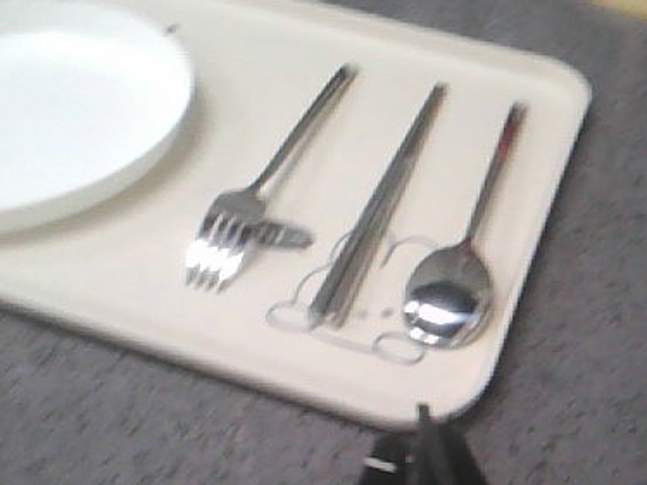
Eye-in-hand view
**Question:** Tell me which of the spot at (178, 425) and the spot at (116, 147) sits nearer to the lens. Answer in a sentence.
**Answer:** Between the spot at (116, 147) and the spot at (178, 425), the nearer to the camera turns out to be the spot at (178, 425).

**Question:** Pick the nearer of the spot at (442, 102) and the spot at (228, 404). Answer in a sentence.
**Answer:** Between the spot at (442, 102) and the spot at (228, 404), the one closer to the camera is the spot at (228, 404).

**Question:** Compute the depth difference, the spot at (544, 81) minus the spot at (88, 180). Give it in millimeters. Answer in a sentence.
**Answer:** Compared with the spot at (88, 180), the spot at (544, 81) is farther from the lens by 92 millimeters.

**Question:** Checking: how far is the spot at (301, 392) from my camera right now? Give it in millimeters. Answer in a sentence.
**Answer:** The spot at (301, 392) has a depth from the camera of 311 millimeters.

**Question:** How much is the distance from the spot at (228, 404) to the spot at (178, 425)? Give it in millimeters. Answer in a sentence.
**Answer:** The spot at (178, 425) lies at a distance from the spot at (228, 404) of about 19 millimeters.

